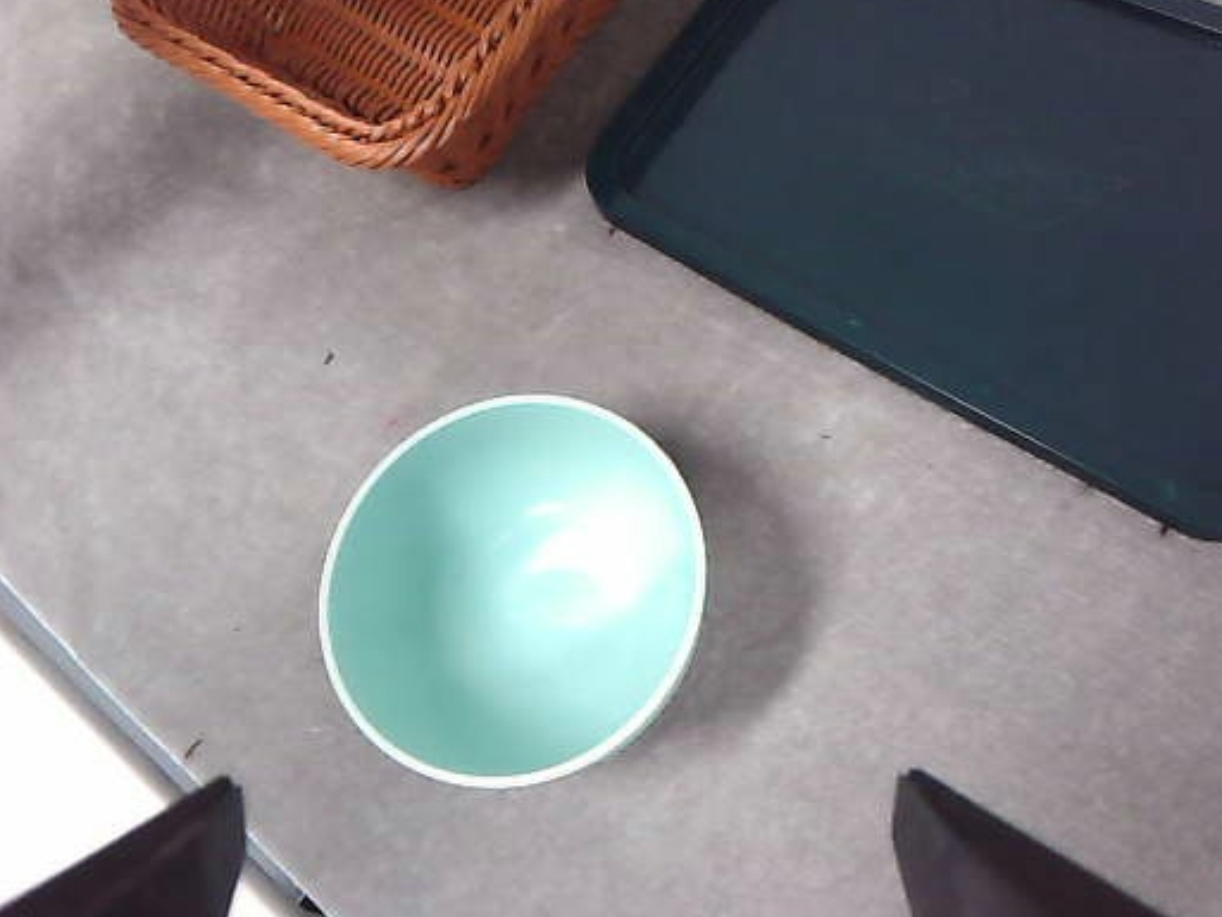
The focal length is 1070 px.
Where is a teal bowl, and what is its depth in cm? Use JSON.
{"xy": [510, 603], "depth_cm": 36.8}
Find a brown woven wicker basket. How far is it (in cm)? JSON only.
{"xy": [451, 96], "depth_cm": 36.4}
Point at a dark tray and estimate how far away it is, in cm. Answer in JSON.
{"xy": [1030, 196], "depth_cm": 35.7}
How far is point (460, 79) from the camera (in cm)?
36.4
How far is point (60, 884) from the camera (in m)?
0.096
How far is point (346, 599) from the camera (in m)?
0.329
